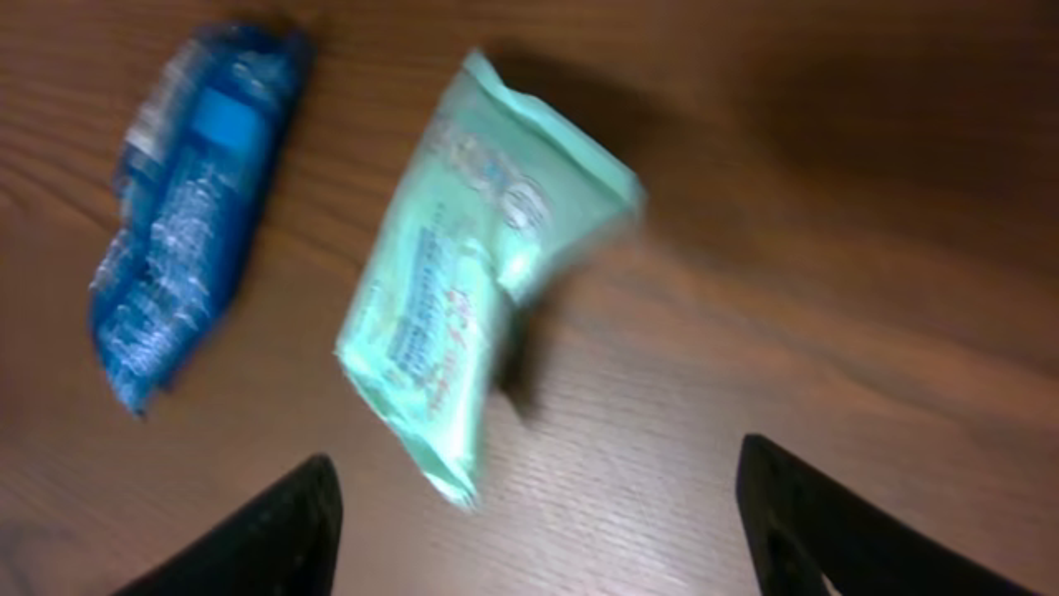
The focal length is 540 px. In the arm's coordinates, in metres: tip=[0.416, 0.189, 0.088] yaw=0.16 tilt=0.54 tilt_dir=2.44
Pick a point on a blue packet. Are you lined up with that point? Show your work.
Blue packet: pixel (207, 129)
Where the gripper would land: (627, 390)
Error right in the image: about -0.153 m
Error up in the image: about 0.095 m
Image right, in the arm's axes = (cos(yaw), sin(yaw)) = (cos(0.16), sin(0.16)) = (0.987, 0.159)
Image up, in the arm's axes = (-sin(yaw), cos(yaw)) = (-0.159, 0.987)
Move = error right * image right + error up * image up = -0.153 * (0.987, 0.159) + 0.095 * (-0.159, 0.987) = (-0.166, 0.069) m
Target = tip + move = (0.416, 0.189) + (-0.166, 0.069) = (0.250, 0.258) m
Length of the move = sqrt((-0.166)^2 + 0.069^2) = 0.180 m
Lined up (within 0.02 m)? 0.180 >= 0.02, so no
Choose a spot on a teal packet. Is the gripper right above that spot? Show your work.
Teal packet: pixel (513, 189)
Where the gripper would land: (627, 390)
Error right in the image: about -0.022 m
Error up in the image: about 0.062 m
Image right, in the arm's axes = (cos(yaw), sin(yaw)) = (cos(0.16), sin(0.16)) = (0.987, 0.159)
Image up, in the arm's axes = (-sin(yaw), cos(yaw)) = (-0.159, 0.987)
Move = error right * image right + error up * image up = -0.022 * (0.987, 0.159) + 0.062 * (-0.159, 0.987) = (-0.032, 0.058) m
Target = tip + move = (0.416, 0.189) + (-0.032, 0.058) = (0.384, 0.247) m
Length of the move = sqrt((-0.032)^2 + 0.058^2) = 0.066 m
Lined up (within 0.02 m)? 0.066 >= 0.02, so no
